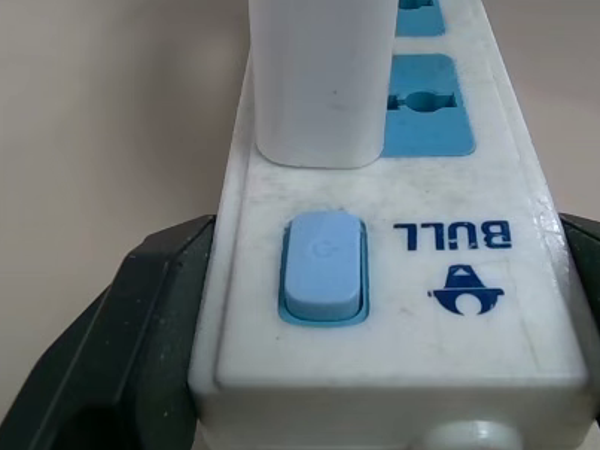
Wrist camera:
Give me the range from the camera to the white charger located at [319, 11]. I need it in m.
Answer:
Roughly 0.083 m.
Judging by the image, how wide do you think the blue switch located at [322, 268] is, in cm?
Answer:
Roughly 1.3 cm.
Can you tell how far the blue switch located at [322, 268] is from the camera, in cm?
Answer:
Roughly 8.5 cm.
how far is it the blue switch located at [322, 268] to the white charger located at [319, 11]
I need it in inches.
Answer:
Roughly 1.4 in.
